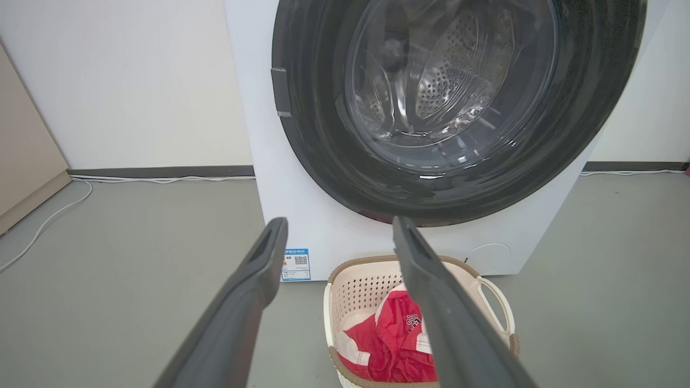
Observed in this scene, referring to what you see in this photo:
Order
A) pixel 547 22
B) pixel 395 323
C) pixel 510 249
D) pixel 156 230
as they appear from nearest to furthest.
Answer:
pixel 547 22 → pixel 395 323 → pixel 510 249 → pixel 156 230

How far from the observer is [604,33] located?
0.32 metres

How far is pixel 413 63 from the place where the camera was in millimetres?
403

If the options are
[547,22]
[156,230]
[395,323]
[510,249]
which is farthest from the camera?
[156,230]

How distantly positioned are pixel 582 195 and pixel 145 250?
1481 mm

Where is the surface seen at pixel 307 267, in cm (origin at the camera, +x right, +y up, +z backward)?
(-8.3, -19.1, -61.2)

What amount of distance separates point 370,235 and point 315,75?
1.097 feet

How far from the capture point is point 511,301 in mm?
613

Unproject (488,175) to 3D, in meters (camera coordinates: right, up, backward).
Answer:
(0.248, 0.016, -0.444)

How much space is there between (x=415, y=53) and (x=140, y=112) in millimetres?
990

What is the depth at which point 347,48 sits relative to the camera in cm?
36.4

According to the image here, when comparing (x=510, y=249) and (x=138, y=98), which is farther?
(x=138, y=98)

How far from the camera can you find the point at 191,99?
2.990 ft

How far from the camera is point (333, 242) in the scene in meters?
0.56

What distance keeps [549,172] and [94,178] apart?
1.48 m

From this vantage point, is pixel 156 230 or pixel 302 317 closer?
pixel 302 317

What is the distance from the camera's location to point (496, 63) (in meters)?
0.40

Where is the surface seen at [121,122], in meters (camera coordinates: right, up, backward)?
(-0.807, 0.231, -0.930)

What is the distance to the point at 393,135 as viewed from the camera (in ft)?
1.47

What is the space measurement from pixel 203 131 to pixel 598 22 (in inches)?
42.74

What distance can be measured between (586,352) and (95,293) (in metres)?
1.12

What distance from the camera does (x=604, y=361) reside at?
49.3 cm
